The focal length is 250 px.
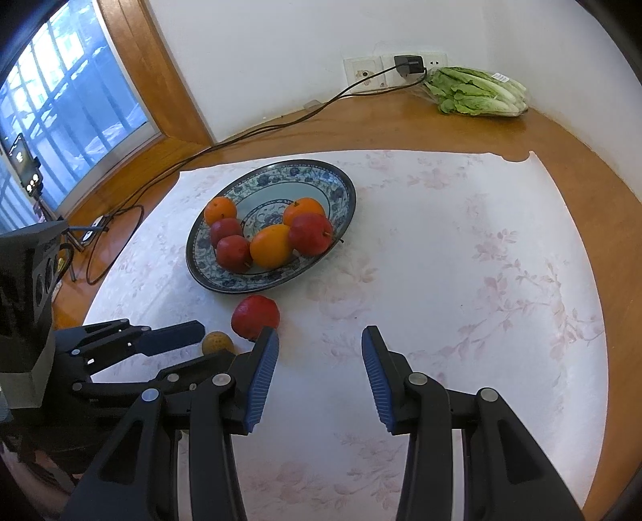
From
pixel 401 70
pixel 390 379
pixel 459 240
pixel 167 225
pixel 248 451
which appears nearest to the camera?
pixel 390 379

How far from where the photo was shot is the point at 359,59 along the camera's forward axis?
0.387m

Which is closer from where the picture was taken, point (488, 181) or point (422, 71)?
point (488, 181)

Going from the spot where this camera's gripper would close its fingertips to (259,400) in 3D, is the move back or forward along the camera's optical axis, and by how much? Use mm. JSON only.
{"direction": "back", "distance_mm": 51}

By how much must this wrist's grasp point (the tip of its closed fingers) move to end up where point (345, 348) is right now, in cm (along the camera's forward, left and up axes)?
(2.6, -1.4, -1.5)

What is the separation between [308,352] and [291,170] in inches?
8.10

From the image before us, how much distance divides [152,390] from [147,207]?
0.475m

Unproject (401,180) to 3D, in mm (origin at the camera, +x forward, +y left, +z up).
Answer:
(236, -82, 93)

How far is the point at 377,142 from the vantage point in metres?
0.307

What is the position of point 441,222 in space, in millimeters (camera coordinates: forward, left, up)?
(193, -102, 41)

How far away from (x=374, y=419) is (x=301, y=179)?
9.46 inches

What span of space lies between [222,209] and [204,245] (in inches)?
1.71

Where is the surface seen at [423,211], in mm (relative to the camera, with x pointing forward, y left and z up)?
(204, -91, 53)

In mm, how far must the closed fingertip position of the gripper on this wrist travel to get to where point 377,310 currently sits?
52

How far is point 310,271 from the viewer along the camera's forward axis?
198 millimetres

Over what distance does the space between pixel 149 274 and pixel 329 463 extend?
0.280 m

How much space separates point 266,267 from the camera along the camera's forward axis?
192mm

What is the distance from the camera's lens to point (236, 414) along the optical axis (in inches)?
2.53

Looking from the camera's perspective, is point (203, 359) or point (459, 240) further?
point (459, 240)

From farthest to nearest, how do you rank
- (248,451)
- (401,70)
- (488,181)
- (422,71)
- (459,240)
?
(401,70), (422,71), (488,181), (459,240), (248,451)

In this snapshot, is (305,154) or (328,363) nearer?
(328,363)

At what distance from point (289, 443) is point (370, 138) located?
36.6 centimetres

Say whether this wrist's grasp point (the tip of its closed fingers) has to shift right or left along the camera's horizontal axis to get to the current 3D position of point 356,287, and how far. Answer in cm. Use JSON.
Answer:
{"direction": "right", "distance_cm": 2.4}

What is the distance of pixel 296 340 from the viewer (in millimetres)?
167

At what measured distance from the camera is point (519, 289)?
137 mm

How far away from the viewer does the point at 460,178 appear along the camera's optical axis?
21.7 centimetres

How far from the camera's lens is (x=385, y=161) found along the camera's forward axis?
0.865 ft
